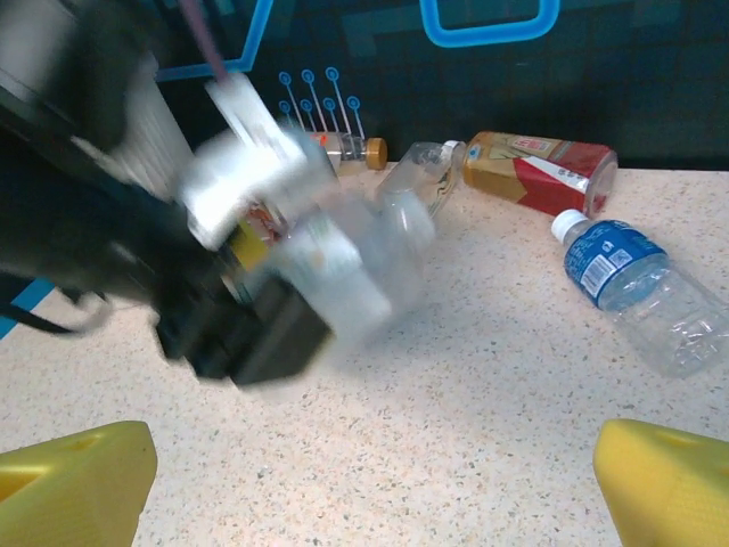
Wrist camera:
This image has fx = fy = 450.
(1) What's the camera's distance to the spot at column 193, row 386?
Solution: The camera is 17.2 in from the spot at column 193, row 386.
(2) Order the spot at column 89, row 283 and the spot at column 144, row 135 by distance to the camera: which is closest?
Solution: The spot at column 89, row 283 is nearer.
(3) What's the z-distance of the spot at column 547, row 63 from the camera?
Solution: It's about 17.5 in away.
(4) What distance is the spot at column 435, row 507 from the camera at?
Solution: That's 12.1 in.
